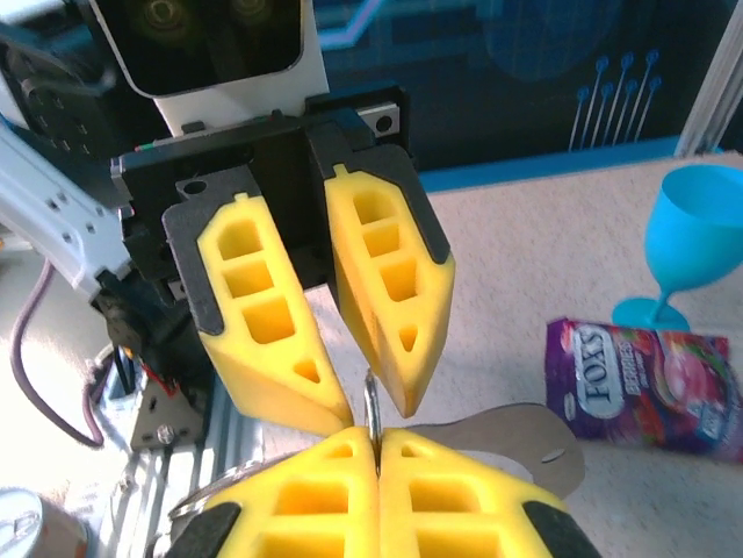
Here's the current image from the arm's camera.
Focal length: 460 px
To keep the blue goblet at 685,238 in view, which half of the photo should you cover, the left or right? left
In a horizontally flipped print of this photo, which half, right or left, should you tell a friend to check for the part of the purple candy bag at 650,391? left
